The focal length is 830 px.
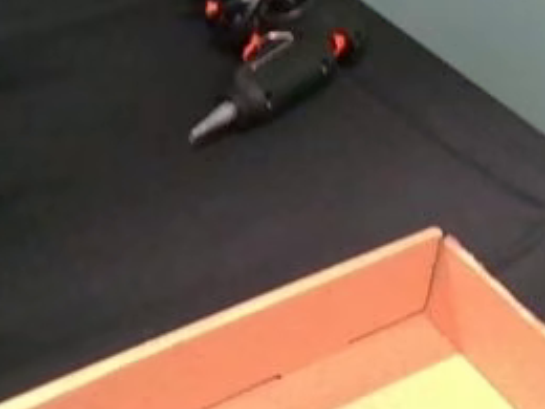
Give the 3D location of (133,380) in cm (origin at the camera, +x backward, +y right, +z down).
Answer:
(-25.1, -4.3, 5.5)

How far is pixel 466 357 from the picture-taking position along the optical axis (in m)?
0.301

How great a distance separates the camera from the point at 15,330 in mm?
305

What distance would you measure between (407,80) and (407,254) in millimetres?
176

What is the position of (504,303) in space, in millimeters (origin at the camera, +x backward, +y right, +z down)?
(-277, 78, 34)

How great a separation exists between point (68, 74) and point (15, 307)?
16.3cm

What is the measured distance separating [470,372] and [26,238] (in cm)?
18.6

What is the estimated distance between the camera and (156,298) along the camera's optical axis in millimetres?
320

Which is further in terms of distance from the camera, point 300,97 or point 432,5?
point 432,5

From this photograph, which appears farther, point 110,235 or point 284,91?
point 284,91

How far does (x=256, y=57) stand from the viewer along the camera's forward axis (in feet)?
1.351

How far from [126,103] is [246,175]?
8.0cm

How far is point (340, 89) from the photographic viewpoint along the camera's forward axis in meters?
0.437

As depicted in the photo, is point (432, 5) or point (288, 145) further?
point (432, 5)

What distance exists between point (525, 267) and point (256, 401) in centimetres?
13.1

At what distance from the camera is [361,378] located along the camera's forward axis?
0.293 m

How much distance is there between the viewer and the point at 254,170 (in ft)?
1.259

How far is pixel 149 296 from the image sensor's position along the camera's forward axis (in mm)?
321

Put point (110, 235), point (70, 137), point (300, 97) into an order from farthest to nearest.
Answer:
point (300, 97), point (70, 137), point (110, 235)

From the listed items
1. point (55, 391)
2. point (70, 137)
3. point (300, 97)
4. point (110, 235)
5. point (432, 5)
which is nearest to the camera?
point (55, 391)

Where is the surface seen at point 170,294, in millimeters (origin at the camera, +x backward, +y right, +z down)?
(-323, -40, 36)

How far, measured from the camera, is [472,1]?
0.824 metres

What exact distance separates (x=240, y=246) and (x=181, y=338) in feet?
0.312
